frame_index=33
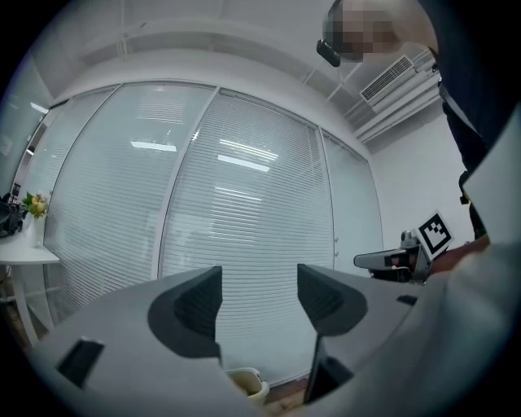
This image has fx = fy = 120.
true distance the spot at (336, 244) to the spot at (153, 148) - 1.008 m
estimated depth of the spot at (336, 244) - 0.616 m
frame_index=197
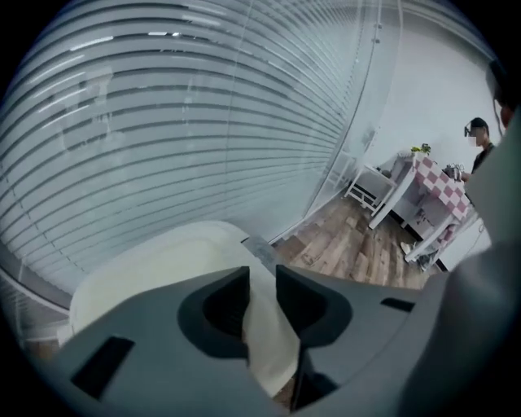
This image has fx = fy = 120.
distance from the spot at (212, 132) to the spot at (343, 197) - 1.350 m
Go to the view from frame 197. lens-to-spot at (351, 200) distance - 1.111 m
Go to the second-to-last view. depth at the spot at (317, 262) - 0.541 m
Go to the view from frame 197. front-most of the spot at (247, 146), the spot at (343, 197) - the spot at (247, 146)
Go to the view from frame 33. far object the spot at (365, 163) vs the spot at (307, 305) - the spot at (365, 163)
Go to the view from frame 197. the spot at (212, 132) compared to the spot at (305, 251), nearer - the spot at (212, 132)
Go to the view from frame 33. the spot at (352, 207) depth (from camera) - 0.739 m
